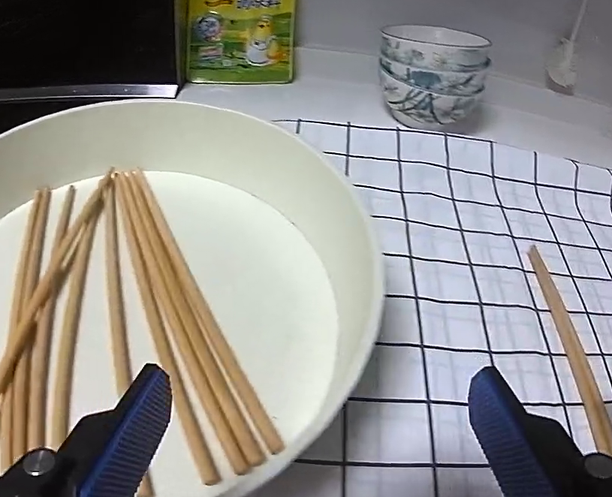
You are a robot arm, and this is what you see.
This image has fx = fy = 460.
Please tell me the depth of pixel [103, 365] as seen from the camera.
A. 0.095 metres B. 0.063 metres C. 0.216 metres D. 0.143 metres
C. 0.216 metres
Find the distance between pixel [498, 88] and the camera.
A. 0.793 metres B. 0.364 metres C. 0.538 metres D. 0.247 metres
C. 0.538 metres
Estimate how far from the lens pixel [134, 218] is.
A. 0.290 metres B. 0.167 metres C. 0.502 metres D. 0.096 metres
A. 0.290 metres
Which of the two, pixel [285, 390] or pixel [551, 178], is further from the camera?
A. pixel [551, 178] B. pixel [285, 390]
A. pixel [551, 178]
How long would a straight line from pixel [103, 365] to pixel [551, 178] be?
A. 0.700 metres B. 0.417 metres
B. 0.417 metres
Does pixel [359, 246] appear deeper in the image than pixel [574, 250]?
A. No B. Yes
A. No
